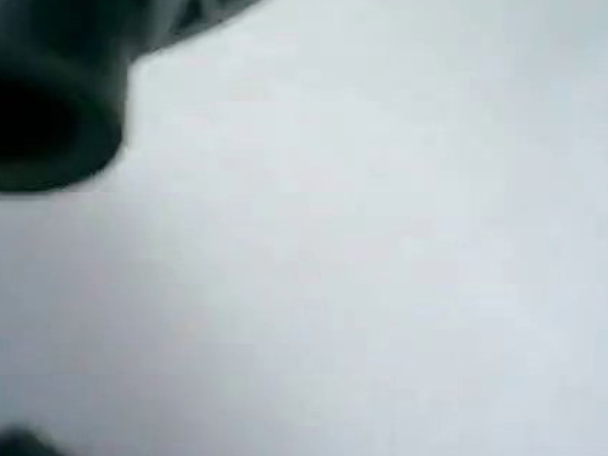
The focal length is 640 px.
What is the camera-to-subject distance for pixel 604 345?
6.33 inches

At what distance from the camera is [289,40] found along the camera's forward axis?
0.432 feet

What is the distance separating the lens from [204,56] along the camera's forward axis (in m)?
0.13

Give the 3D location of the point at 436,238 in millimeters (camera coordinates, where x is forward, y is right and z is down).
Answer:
(150, 31, 3)

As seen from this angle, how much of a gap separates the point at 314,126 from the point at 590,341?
8.8 centimetres

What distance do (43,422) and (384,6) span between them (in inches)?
5.42

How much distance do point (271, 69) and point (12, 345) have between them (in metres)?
0.10

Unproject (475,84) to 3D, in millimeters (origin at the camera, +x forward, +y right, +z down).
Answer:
(134, 36, -30)

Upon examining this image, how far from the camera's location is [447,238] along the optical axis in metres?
0.15

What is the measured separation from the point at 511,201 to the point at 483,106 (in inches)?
0.93

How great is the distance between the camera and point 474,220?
0.15 m

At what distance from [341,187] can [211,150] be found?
0.03m

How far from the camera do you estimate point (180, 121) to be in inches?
5.48

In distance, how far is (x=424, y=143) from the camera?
0.14 m

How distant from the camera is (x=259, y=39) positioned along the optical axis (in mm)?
132

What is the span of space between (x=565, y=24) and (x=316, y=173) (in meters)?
0.06

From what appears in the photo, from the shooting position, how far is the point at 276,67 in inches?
5.27

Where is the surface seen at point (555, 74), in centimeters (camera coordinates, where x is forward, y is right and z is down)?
(13.3, 5.2, -3.2)
